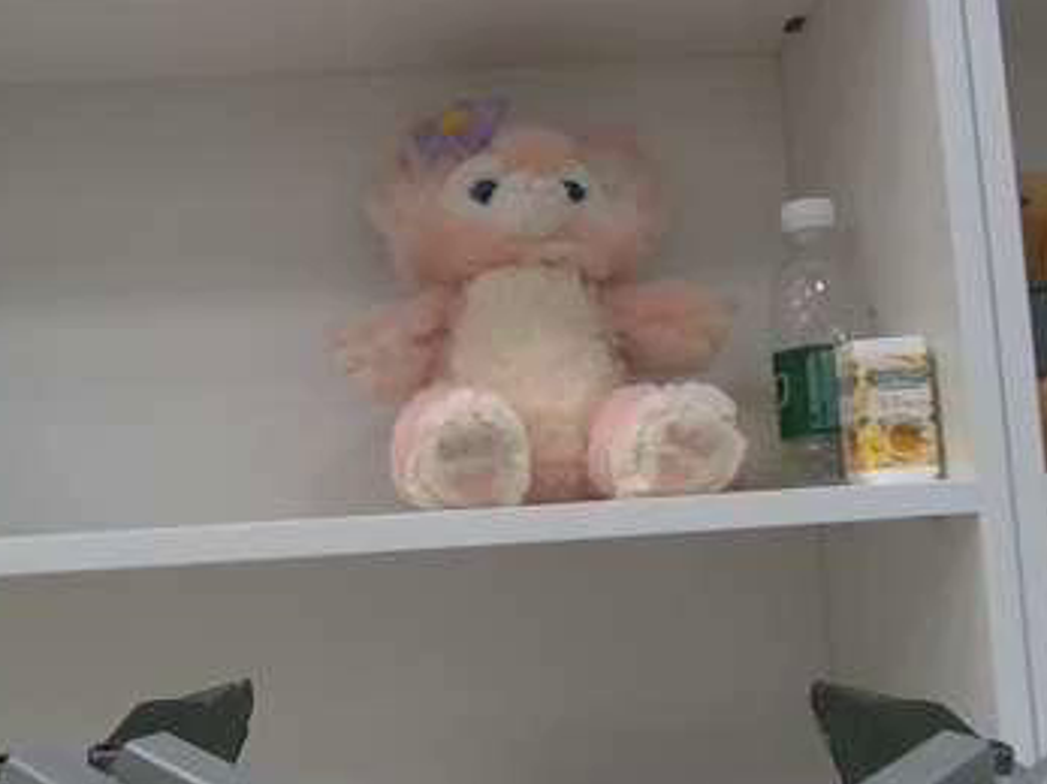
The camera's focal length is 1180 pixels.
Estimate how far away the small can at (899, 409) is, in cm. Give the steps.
Real size ≈ 4.9 cm
Edge pixels: (842, 412), (935, 408)
Apparent size = √((935 - 842)² + (412 - 408)²) = 93 px
Depth = focal length · real size / apparent size = 1180 · 4.9 / 93 = 62.2 cm
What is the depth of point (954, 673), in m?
0.637
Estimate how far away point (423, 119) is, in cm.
84.6
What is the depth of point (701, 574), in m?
0.830
